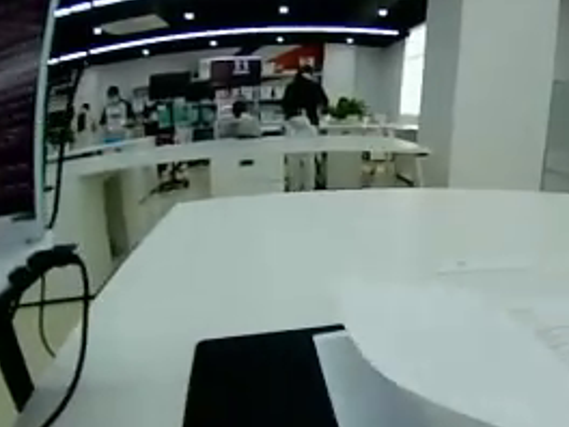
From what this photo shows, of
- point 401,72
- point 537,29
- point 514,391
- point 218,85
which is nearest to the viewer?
point 514,391

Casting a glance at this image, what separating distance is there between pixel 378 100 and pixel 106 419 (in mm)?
7144

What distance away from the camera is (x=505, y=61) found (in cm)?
266.5

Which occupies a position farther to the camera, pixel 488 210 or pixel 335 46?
pixel 335 46

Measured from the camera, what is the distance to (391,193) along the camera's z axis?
1.069 m

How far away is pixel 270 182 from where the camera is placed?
96.16 inches

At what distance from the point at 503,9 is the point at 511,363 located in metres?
2.966

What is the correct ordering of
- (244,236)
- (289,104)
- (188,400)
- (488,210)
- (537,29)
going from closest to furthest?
1. (188,400)
2. (244,236)
3. (488,210)
4. (537,29)
5. (289,104)

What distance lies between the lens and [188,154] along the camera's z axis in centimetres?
257.3

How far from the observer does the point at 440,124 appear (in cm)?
292.2

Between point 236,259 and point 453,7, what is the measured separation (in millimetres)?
2771

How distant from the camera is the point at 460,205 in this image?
932 mm

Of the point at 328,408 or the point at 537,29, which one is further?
the point at 537,29

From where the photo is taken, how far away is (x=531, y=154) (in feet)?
9.289

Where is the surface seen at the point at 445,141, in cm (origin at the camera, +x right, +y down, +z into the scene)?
(101.8, -50.3, 284.7)

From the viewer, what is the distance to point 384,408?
0.946ft

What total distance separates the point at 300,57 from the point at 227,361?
6986mm

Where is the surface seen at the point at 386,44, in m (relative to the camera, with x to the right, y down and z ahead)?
(1.417, -2.751, 6.829)

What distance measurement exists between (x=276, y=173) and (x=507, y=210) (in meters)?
1.638

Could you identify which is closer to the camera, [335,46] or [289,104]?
[289,104]

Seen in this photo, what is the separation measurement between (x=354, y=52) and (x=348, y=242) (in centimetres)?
673.9

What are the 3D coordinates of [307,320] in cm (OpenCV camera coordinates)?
(2.1, 10.4, 43.9)

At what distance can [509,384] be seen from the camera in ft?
0.936
